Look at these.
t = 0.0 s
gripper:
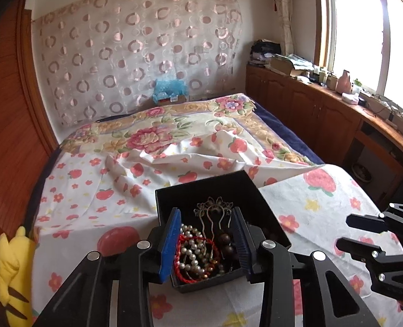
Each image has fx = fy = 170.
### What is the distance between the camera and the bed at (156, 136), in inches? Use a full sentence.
In this image, the depth of the bed at (156, 136) is roughly 37.8 inches.

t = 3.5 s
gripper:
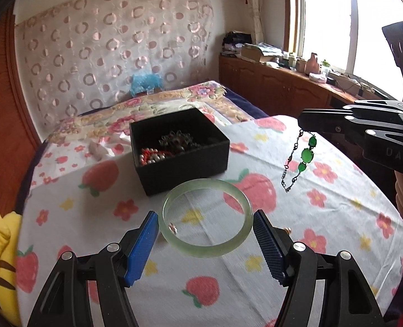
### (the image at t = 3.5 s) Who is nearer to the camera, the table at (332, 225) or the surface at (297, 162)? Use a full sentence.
Of the table at (332, 225) and the surface at (297, 162), the one in front from the camera's view is the table at (332, 225).

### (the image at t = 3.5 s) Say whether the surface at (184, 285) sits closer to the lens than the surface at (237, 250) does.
Yes

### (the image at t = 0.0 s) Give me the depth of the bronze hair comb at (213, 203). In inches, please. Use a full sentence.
From the lens, the bronze hair comb at (213, 203) is about 9.7 inches away.

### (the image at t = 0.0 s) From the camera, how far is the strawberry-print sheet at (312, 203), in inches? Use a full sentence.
Measured from the camera, the strawberry-print sheet at (312, 203) is 9.8 inches away.

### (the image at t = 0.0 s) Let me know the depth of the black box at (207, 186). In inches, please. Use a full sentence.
The camera's distance to the black box at (207, 186) comes out to 9.1 inches.

